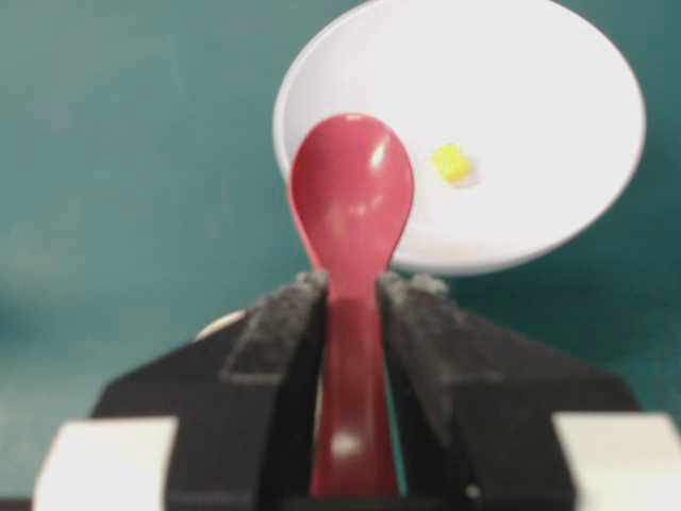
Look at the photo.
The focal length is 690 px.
How far back from the lens is the spot at pixel (63, 327)? Tell me briefly. Answer: Close to 13.6 in.
Is there a yellow block in this image? Yes or no? Answer: Yes
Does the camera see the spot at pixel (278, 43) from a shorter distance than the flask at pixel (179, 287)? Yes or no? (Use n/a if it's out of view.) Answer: n/a
Need depth of the spot at pixel (225, 30) from the camera. Tell me briefly. Answer: The camera is 17.0 in from the spot at pixel (225, 30).
